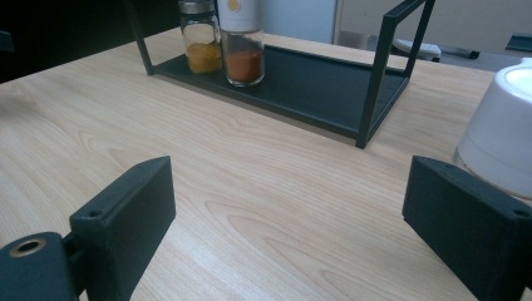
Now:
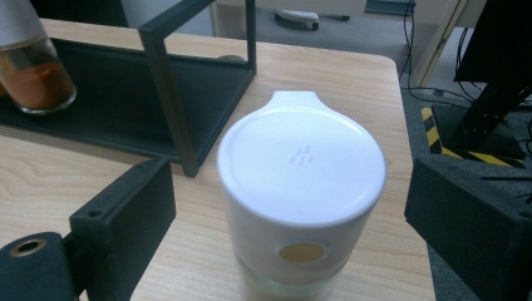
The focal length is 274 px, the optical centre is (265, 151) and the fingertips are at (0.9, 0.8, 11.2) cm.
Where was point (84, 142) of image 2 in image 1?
[270, 109]
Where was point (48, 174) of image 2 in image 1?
[247, 126]
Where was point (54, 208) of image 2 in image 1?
[255, 148]
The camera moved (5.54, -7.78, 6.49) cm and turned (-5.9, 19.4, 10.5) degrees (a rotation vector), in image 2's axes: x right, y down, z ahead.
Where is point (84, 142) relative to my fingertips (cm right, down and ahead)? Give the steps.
Same point in image 1: (270, 109)
Lens distortion: small
Without the rotation = (270, 109) rotated by (5.9, -19.4, -10.5) degrees = (162, 85)
Parallax in x = 162 - 84 = 78 px
Pixels from centre = 162 - 265 = -103 px
Depth = (focal length × move right - pixels from centre × move ahead) / parallax = (274 × 5.54 - (-103) × 6.49) / 78 = (1517.96 - (-668.47)) / 78 = 2186.43 / 78 = 28.0 cm
Right of the camera ≈ -18.6 cm
Down from the camera ≈ -1.0 cm
From the fingertips = (right, down, depth) - fingertips = (-18.6, -1.0, 28.0) - (0.9, 0.8, 11.2) = (-19.5, -1.8, 16.8) cm
Would the fingertips close on that exact spot? no
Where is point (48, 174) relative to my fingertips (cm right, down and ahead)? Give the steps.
Same point in image 1: (247, 126)
Lens distortion: small
Without the rotation = (247, 126) rotated by (5.9, -19.4, -10.5) degrees = (139, 107)
Parallax in x = 139 - 48 = 91 px
Pixels from centre = 139 - 265 = -126 px
Depth = (focal length × move right - pixels from centre × move ahead) / parallax = (274 × 5.54 - (-126) × 6.49) / 91 = (1517.96 - (-817.74)) / 91 = 2335.7 / 91 = 25.7 cm
Right of the camera ≈ -20.6 cm
Down from the camera ≈ 2.2 cm
From the fingertips = (right, down, depth) - fingertips = (-20.6, 2.2, 25.7) - (0.9, 0.8, 11.2) = (-21.5, 1.4, 14.5) cm
Would the fingertips close on that exact spot? no
